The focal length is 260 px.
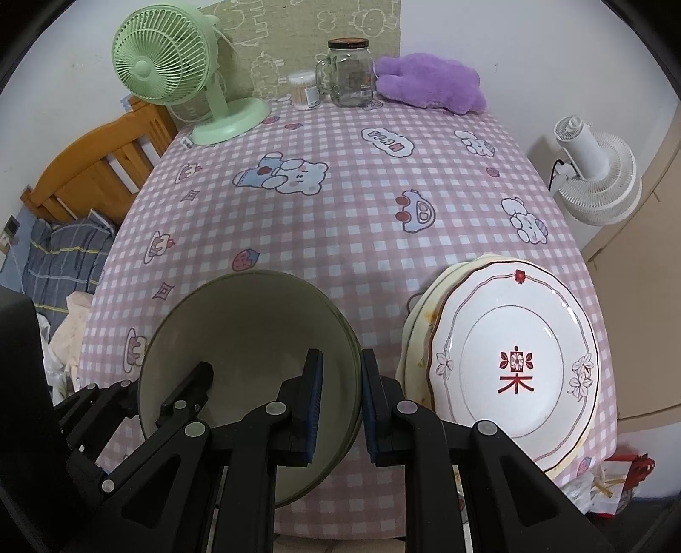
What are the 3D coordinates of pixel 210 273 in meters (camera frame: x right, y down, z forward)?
(-0.143, -0.021, 0.268)

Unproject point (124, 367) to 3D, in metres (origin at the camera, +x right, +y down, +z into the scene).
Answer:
(-0.251, 0.090, 0.223)

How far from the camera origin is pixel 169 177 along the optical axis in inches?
14.35

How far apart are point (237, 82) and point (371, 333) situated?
0.600 m

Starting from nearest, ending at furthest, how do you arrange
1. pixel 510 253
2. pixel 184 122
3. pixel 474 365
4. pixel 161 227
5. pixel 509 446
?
1. pixel 509 446
2. pixel 474 365
3. pixel 510 253
4. pixel 161 227
5. pixel 184 122

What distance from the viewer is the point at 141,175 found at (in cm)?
57.9

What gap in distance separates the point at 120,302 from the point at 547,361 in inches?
19.25

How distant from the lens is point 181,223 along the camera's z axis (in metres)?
0.308

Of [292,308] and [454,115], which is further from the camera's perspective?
[454,115]

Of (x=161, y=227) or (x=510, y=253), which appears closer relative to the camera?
(x=510, y=253)

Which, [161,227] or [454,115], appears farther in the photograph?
[454,115]

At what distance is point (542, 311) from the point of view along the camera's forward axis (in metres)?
0.185

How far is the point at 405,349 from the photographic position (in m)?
0.183

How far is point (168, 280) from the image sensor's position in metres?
0.269

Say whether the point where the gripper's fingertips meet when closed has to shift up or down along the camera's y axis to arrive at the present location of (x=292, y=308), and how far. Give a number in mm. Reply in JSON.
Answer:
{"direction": "up", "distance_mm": 27}

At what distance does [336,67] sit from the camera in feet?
1.113

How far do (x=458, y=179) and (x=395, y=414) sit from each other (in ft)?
1.103

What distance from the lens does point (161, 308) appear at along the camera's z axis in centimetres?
25.3

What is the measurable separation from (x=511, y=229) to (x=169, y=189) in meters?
0.514

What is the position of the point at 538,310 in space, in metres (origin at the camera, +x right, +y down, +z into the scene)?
(0.182, 0.017, 0.187)

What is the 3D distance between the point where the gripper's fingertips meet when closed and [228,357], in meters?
0.079

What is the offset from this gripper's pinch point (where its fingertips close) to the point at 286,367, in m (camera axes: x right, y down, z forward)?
(-0.033, 0.010, 0.024)

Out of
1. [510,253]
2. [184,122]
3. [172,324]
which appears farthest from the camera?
[184,122]

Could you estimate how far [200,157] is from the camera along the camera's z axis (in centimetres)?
37.8

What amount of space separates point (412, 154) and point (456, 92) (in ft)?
0.725

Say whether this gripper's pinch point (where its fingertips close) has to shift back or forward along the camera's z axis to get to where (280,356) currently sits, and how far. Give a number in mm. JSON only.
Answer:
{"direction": "forward", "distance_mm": 26}

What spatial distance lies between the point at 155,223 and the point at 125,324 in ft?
0.524
